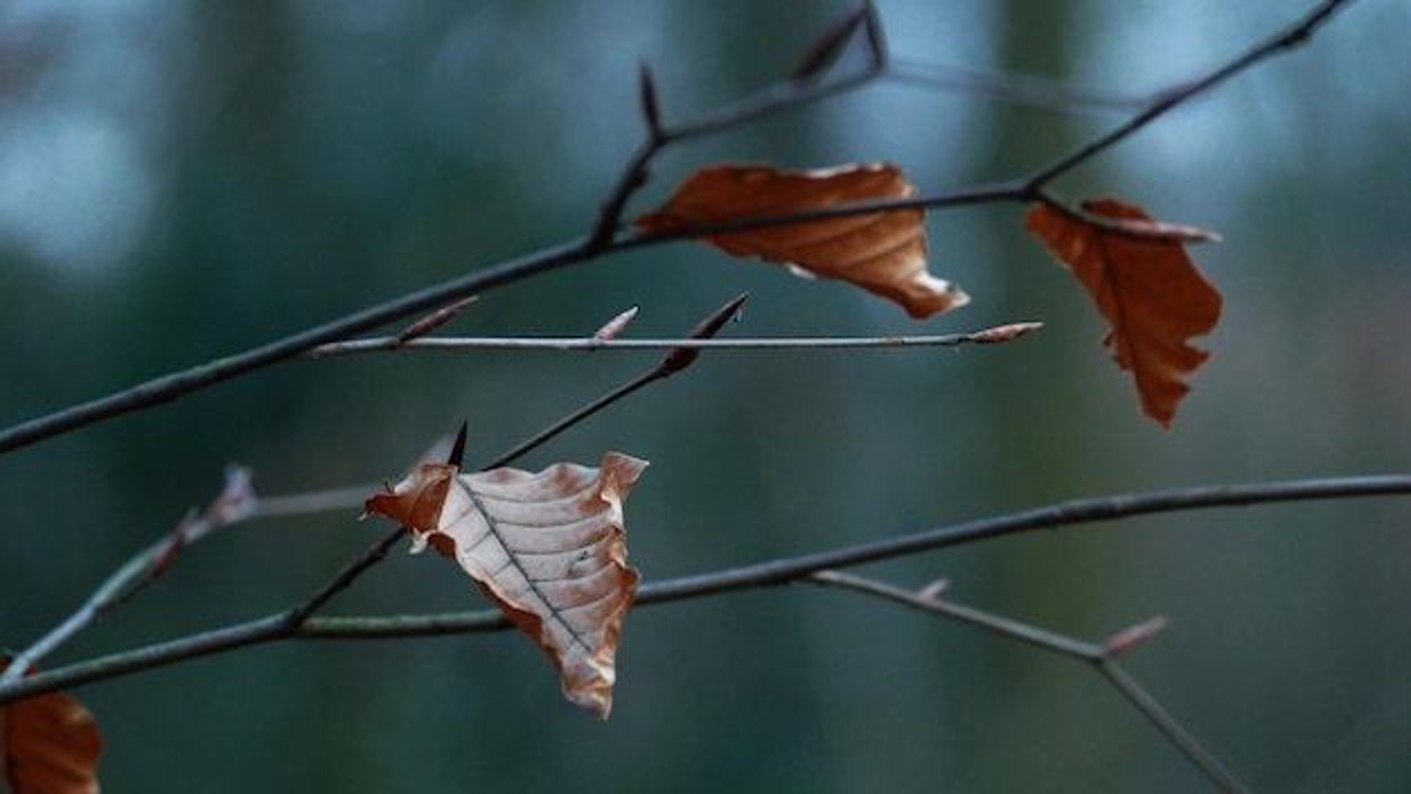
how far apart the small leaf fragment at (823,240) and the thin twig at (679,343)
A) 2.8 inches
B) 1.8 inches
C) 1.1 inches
A
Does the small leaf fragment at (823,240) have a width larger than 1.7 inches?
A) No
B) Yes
A
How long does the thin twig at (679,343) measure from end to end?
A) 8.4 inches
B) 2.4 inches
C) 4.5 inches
C
